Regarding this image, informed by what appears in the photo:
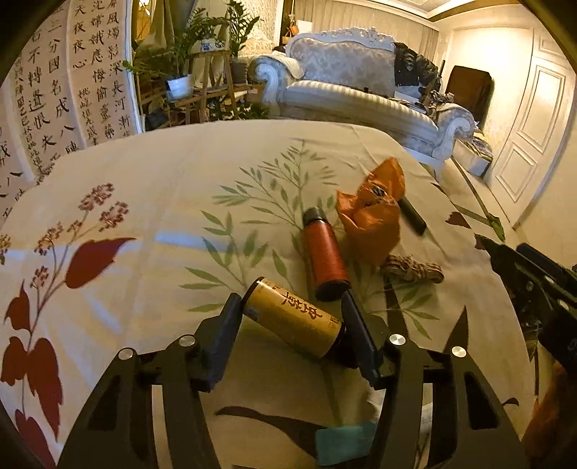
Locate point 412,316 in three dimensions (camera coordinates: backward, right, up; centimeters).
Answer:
(-13.5, 8.6, -5.3)

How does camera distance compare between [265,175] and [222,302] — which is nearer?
[222,302]

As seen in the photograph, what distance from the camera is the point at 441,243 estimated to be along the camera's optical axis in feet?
0.593

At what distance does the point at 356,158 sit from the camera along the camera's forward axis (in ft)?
0.888

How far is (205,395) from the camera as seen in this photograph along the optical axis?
94 mm

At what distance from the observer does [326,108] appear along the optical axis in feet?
4.756

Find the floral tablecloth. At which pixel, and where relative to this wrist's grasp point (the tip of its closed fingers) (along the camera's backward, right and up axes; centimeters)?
(144, 202), offset (-5.7, -15.0, 7.6)

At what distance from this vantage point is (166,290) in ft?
0.434

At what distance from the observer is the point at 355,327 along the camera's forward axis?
0.090 m

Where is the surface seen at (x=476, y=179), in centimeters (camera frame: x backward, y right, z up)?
(-190.4, 225.8, 77.4)

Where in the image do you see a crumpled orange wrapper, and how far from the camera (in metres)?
(375, 213), 0.140 metres

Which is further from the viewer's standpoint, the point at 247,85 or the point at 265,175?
the point at 247,85

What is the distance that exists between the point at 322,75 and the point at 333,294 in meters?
2.306

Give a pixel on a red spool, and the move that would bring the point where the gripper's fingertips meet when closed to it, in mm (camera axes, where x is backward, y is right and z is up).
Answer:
[325, 258], offset (-8, 22, 25)

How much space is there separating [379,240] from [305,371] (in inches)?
3.71

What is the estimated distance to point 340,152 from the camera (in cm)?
28.0

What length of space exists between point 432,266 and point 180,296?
0.615ft

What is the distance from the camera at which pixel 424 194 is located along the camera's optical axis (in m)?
0.231

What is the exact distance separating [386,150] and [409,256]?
0.222 meters

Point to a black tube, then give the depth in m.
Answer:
[413, 215], 0.197 m

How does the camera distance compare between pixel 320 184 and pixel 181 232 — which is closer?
pixel 181 232

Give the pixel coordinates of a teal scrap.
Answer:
(343,444)
